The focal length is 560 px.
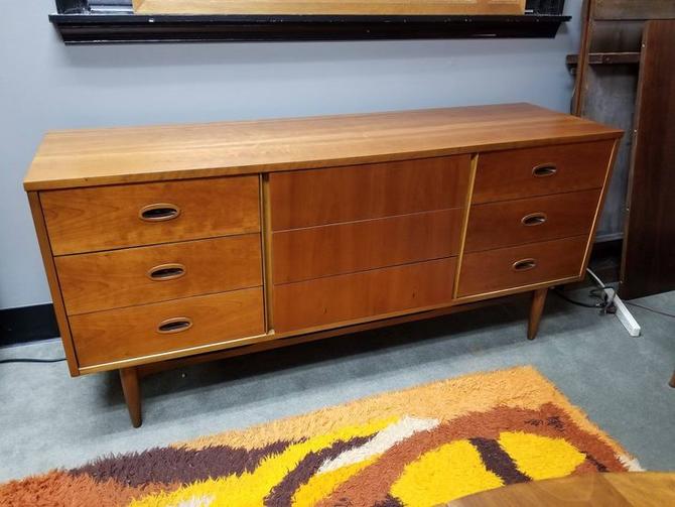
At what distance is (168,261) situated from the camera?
53.6 inches

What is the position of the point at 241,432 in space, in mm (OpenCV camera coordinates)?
(-267, 498, 1543)

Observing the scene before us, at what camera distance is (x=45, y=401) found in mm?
1640

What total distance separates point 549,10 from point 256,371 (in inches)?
65.6

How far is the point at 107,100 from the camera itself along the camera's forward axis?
1648 millimetres

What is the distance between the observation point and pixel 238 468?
1432mm

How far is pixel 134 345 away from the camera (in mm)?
1420

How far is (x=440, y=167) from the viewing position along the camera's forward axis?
1506 millimetres

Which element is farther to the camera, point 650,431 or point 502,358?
point 502,358

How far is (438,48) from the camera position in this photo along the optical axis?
6.40 ft

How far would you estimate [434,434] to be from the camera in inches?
60.7

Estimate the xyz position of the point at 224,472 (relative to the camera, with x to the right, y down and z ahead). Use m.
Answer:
(-0.29, 0.56, 1.42)

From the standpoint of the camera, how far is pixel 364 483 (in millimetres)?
1391

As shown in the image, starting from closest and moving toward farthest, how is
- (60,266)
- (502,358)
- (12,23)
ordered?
(60,266) → (12,23) → (502,358)

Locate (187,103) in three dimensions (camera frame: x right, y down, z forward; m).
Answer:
(-0.46, -0.47, 1.72)

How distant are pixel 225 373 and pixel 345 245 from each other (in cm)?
62

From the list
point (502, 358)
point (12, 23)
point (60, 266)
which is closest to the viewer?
point (60, 266)

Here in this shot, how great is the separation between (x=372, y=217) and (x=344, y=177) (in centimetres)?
15

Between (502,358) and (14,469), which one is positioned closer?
(14,469)

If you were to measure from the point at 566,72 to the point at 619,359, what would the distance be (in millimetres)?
1093

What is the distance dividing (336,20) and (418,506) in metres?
1.42

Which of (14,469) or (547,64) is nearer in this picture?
(14,469)

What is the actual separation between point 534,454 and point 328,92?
1.27m
